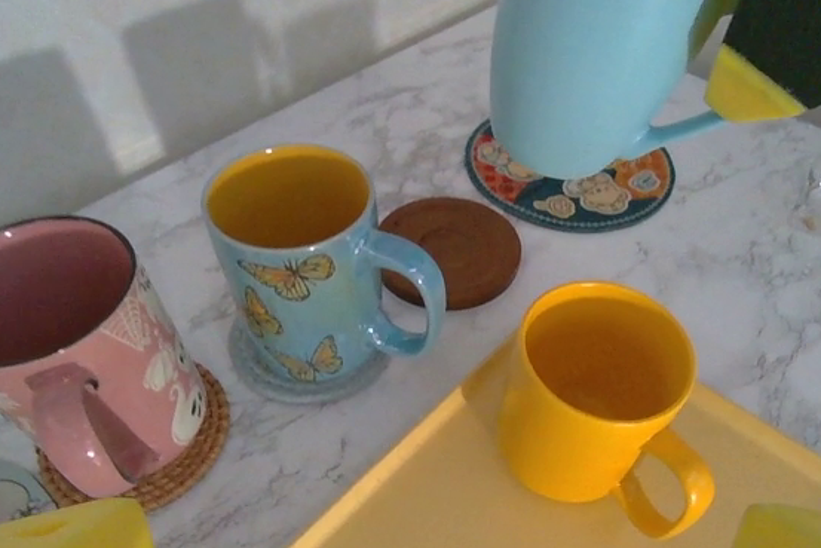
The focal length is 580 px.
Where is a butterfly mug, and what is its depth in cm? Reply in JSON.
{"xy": [297, 259], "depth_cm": 27.0}
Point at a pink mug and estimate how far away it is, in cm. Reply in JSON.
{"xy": [67, 348], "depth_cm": 22.8}
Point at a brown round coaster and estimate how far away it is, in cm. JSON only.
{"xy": [453, 251], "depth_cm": 43.0}
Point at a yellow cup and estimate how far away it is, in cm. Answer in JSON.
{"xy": [594, 392], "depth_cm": 34.6}
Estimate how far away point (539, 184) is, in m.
0.487
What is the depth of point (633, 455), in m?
0.261
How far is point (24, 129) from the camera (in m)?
0.411
